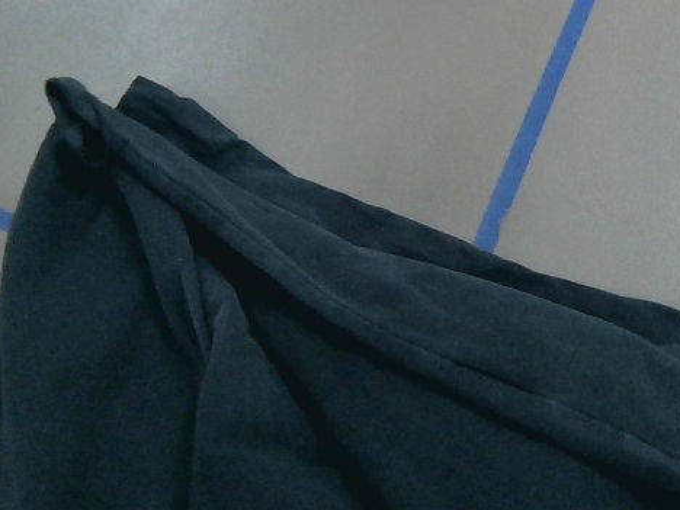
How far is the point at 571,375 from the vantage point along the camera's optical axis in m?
0.23

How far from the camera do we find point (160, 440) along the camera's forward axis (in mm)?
261

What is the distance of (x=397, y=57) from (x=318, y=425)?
193mm

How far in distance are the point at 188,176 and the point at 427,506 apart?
0.16m

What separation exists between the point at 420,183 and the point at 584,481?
14.6 cm

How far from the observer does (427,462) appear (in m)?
0.24

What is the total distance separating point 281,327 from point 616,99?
18.6 centimetres

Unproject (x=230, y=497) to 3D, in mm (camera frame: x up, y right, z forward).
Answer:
(-84, -38, 239)

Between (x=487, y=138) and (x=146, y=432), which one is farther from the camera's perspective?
(x=487, y=138)

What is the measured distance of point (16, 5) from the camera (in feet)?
1.41

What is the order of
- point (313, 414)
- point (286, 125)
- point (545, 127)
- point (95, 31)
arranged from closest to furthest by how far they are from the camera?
point (313, 414) < point (545, 127) < point (286, 125) < point (95, 31)

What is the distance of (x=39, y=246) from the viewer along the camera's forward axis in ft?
1.00

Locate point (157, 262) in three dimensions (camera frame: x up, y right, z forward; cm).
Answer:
(-0.3, -7.5, 28.5)

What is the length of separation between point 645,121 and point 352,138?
0.448 feet

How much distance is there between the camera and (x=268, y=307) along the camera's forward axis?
27.3 centimetres

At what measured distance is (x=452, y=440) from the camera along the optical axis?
23.6cm

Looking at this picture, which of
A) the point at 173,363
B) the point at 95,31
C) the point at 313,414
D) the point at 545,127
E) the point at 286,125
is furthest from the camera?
the point at 95,31

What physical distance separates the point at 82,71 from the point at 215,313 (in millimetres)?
197

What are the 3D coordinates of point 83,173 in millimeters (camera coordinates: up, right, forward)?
(37, -116, 313)

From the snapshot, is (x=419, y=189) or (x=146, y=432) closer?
(x=146, y=432)

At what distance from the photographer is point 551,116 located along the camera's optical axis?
307mm

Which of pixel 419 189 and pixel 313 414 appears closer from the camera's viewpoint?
pixel 313 414

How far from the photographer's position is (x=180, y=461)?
257mm
